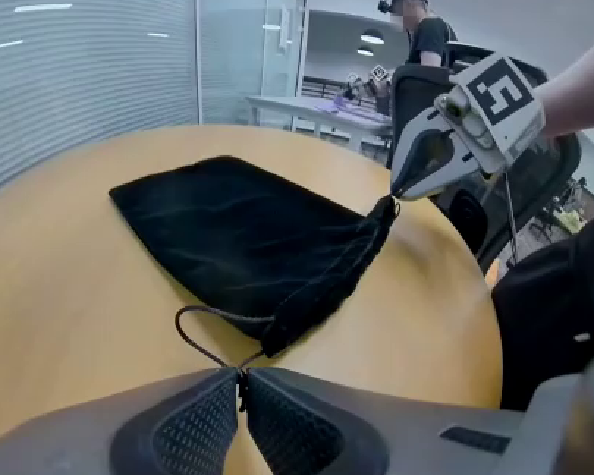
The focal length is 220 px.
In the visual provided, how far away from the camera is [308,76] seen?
3.938 metres

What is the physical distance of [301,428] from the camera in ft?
0.204

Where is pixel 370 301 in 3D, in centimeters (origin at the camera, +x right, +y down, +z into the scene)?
(7.0, 5.8, 20.7)

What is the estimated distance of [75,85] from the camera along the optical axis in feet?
1.285

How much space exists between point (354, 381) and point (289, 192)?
25.7 cm

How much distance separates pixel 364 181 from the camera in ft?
1.473

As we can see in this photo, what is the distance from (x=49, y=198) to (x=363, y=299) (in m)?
0.485

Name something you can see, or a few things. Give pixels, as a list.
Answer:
- thin cord (203, 351)

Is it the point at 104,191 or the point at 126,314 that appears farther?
the point at 104,191

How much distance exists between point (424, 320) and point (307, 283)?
0.400 ft

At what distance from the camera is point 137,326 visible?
12.9 centimetres

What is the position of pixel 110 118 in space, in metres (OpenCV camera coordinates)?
(-0.628, -0.459, 0.567)

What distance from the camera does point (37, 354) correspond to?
7.8cm

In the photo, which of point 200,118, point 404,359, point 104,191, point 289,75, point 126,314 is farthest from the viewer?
point 289,75

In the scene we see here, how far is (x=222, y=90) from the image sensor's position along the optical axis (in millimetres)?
1275

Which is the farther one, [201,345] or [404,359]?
[404,359]

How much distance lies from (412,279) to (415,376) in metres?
0.113

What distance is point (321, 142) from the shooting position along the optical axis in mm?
647
